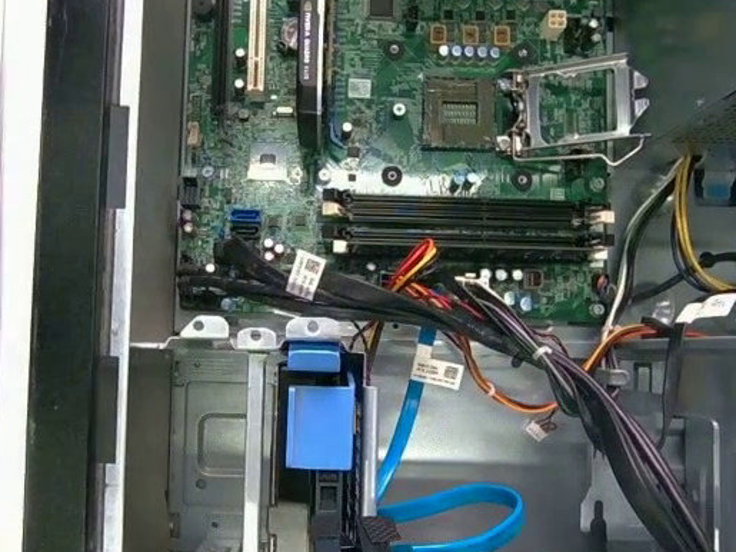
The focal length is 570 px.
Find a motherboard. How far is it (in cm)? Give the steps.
Position in the image: (365, 125)
Edge pixels: (186, 129), (598, 150)
Span in pixels = √((598 - 186)² + (150 - 129)²) = 413 px
Physical span ≈ 23.4 cm
Distance from the camera = focal length × physical span / span in pixels = 570 × 23.4 / 413 = 32.3 cm
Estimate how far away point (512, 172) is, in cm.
32.4
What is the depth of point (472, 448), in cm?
33.4
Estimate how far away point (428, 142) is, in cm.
32.3
